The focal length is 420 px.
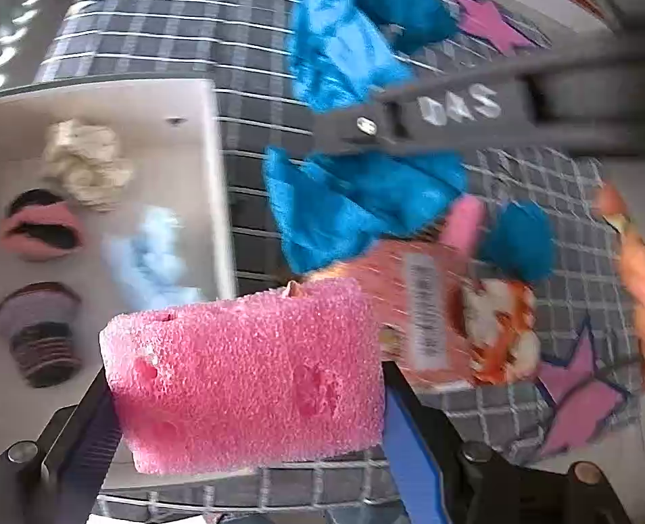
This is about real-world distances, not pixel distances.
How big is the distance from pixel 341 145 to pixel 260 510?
10.68 inches

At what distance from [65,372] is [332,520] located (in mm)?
561

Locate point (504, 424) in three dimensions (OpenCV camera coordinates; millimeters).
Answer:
(186, 158, 364)

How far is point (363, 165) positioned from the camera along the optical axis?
16.1 cm

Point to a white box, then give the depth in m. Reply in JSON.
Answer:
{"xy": [216, 180], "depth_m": 0.270}

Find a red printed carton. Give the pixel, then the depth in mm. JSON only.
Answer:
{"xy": [448, 320], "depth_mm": 216}

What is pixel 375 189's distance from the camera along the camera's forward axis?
15.9cm

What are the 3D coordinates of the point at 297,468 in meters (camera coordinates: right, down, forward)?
(-0.014, 0.161, 0.298)

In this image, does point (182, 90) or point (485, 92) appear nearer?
point (485, 92)

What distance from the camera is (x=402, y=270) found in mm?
216

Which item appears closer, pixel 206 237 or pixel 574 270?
pixel 206 237

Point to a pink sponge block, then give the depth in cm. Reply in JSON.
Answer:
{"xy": [241, 374], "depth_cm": 9.5}

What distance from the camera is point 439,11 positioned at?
0.152 m

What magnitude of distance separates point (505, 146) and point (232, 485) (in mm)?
298

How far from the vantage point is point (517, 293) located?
348mm

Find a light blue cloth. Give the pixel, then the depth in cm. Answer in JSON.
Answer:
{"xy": [151, 255], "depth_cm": 27.2}

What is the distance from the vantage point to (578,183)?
0.539 metres

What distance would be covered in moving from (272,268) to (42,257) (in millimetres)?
188

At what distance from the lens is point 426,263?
0.728ft

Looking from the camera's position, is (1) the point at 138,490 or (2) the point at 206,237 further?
(2) the point at 206,237

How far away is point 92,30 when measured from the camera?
370 millimetres
